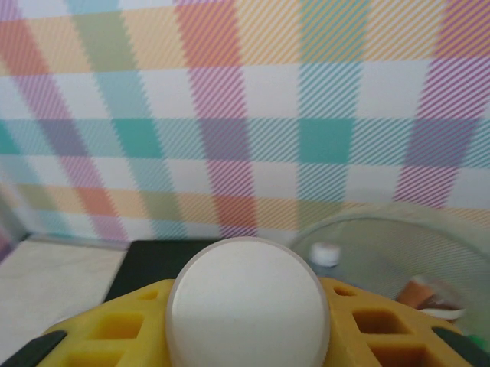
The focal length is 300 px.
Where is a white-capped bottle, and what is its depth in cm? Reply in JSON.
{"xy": [325, 254], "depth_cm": 34.8}
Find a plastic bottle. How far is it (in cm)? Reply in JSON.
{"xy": [249, 306], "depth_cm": 6.7}
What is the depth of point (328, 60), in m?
0.43
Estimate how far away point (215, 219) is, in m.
0.68
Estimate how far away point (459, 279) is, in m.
0.35
